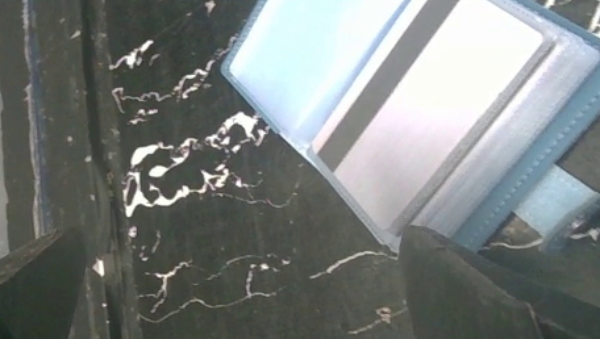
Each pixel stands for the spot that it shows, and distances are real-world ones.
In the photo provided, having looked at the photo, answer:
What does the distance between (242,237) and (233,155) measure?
0.139 feet

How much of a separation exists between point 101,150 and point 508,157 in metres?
0.266

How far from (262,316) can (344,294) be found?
48 millimetres

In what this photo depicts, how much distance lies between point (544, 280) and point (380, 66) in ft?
0.320

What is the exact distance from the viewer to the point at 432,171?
0.678ft

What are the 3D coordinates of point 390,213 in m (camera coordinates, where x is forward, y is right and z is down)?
(0.215, 0.033, 0.016)

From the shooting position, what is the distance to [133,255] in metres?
0.339

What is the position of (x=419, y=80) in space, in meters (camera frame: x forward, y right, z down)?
(0.215, 0.043, -0.033)

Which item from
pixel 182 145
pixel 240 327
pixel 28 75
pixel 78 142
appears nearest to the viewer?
pixel 240 327

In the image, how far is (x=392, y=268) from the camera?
0.237 metres

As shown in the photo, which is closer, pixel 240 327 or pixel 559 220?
pixel 559 220

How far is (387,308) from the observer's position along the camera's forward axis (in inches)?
9.32

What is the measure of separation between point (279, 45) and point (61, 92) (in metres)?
0.219

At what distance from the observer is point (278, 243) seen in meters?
0.273

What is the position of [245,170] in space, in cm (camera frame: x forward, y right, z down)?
(28.9, -2.8, 0.0)

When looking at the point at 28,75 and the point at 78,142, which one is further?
the point at 28,75

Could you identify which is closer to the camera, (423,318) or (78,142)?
(423,318)

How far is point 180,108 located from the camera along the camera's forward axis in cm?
32.3

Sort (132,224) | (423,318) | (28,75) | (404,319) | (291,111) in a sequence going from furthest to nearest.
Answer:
(28,75)
(132,224)
(291,111)
(404,319)
(423,318)

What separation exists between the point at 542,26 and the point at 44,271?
0.539ft

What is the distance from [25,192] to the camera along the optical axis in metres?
0.423

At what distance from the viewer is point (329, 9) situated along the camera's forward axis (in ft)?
0.816

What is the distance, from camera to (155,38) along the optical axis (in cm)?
34.1
